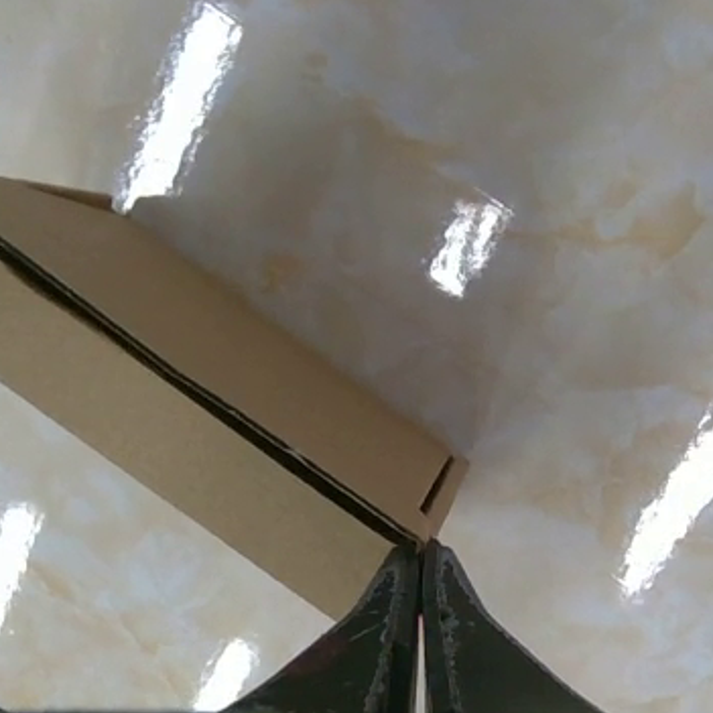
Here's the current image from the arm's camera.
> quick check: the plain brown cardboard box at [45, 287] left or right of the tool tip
left
